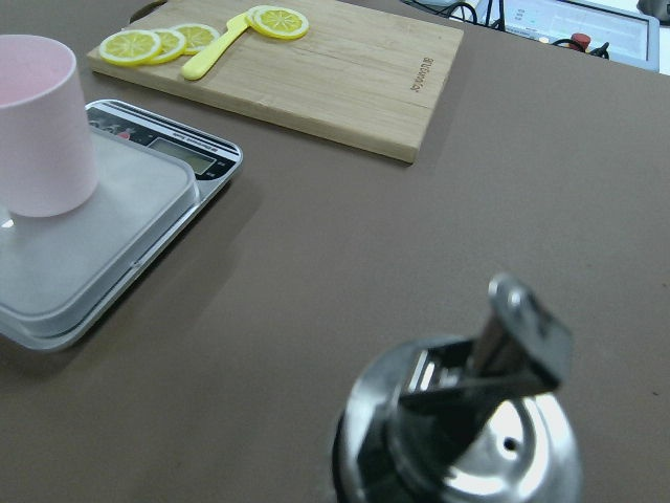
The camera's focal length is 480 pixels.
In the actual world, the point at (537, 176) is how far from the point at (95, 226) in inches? 13.8
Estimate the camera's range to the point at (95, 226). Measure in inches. 11.7
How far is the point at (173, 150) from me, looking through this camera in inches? 14.7
